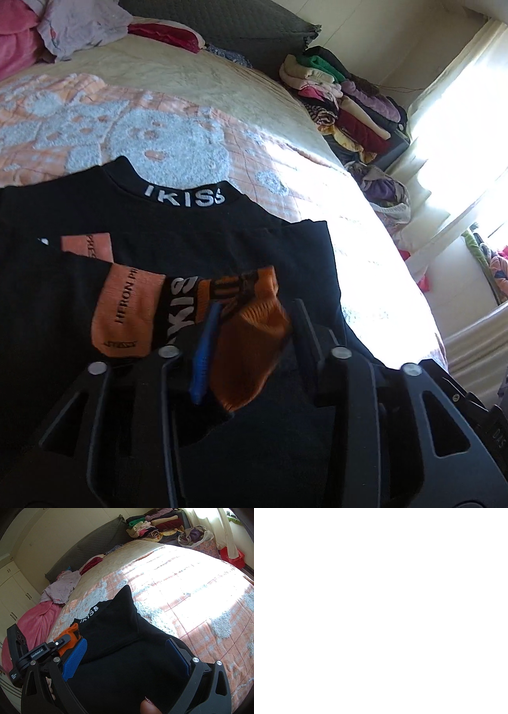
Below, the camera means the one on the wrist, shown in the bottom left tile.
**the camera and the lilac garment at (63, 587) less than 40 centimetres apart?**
No.

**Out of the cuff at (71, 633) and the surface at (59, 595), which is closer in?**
cuff at (71, 633)

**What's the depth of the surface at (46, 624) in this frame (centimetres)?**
58.2

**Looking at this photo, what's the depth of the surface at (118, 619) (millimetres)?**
244

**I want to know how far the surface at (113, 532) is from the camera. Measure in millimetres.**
1380

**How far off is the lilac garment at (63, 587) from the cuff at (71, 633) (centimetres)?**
95.7

